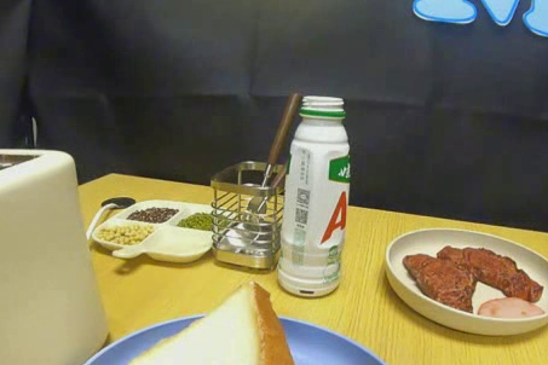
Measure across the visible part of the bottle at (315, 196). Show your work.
Real span ≈ 5.5 cm
Edges: (285, 193), (347, 200)
Span in the image = √((347 − 285)² + (200 − 193)²) = 62 px
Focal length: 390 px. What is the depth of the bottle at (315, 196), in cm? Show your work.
Distance from the camera = focal length × real span ÷ span in the image = 390 × 5.5 ÷ 62 = 34.6 cm
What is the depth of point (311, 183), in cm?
33.0
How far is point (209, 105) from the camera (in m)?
0.674
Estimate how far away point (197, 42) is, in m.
0.640
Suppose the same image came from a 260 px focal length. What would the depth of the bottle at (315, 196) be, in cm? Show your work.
Distance from the camera = focal length × real span ÷ span in the image = 260 × 5.5 ÷ 62 = 23.1 cm
